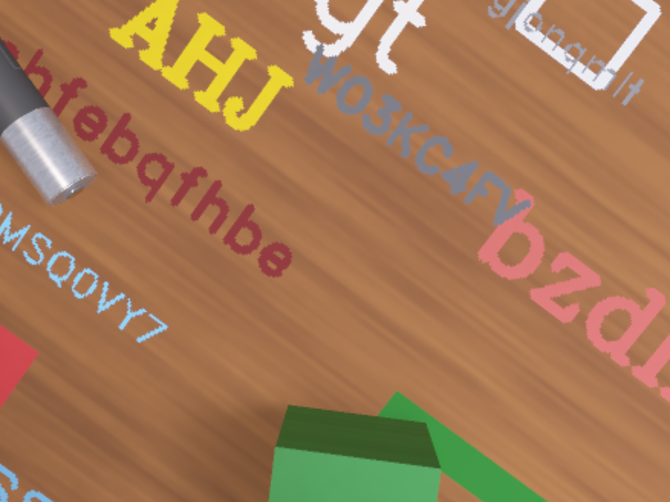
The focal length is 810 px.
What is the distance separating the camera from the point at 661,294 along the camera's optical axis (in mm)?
258

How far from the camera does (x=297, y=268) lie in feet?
0.853

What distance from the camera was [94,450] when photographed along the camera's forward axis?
0.870ft

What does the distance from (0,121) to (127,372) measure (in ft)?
0.287

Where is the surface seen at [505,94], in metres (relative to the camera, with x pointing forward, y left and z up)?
(0.255, -0.053, 0.049)

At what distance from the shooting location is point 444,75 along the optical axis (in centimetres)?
25.5

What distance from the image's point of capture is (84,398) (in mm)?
264

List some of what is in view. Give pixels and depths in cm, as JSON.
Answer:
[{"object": "battery", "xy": [8, 100], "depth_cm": 24.0}]

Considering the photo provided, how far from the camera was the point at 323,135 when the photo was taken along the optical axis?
0.257 metres

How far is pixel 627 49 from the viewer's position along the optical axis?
25.4 cm

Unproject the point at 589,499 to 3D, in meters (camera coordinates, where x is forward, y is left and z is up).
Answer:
(0.263, -0.083, -0.081)

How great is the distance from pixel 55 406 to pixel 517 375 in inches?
6.00

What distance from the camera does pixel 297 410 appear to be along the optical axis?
10.10 inches
